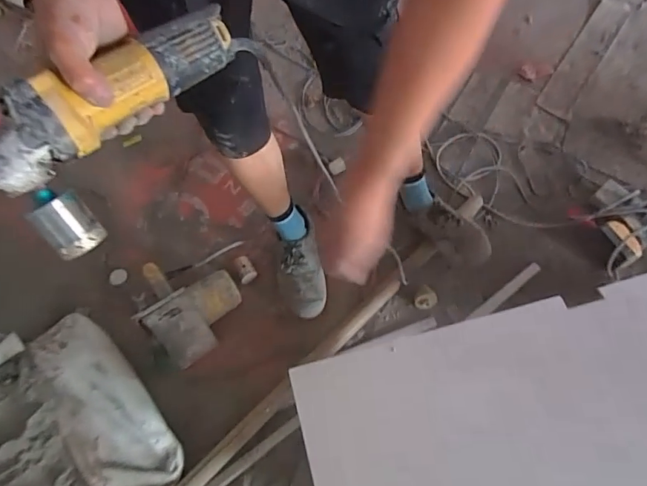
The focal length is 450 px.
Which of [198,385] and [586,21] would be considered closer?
[198,385]

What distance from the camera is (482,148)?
1.216 metres

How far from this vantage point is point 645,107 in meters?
1.265

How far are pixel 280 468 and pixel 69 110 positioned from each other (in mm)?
733

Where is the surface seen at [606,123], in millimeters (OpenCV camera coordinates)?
(803, -339, 1265)

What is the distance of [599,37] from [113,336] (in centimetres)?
163.0

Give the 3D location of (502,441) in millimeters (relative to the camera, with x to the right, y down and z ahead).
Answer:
(228, 253, 565)

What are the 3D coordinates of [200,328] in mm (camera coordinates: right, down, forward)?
(-257, 179, 946)

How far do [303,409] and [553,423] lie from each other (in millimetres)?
323

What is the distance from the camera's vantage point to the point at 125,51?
41.3 cm

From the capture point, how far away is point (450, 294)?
3.287 ft

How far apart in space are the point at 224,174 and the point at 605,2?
1405 mm

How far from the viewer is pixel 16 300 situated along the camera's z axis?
3.447 ft

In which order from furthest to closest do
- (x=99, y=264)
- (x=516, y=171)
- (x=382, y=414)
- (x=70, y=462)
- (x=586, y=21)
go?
(x=586, y=21), (x=516, y=171), (x=99, y=264), (x=70, y=462), (x=382, y=414)

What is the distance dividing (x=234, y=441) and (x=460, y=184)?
0.806 meters

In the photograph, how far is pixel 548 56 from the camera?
1.423 meters

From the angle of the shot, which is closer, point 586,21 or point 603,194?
point 603,194

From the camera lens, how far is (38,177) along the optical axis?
37.9 cm

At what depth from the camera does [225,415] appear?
927mm

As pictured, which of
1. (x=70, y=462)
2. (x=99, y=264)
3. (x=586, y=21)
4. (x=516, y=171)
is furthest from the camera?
(x=586, y=21)

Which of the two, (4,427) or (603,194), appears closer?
(4,427)

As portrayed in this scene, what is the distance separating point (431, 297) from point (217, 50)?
723 millimetres

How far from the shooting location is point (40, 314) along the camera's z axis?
1.033 metres
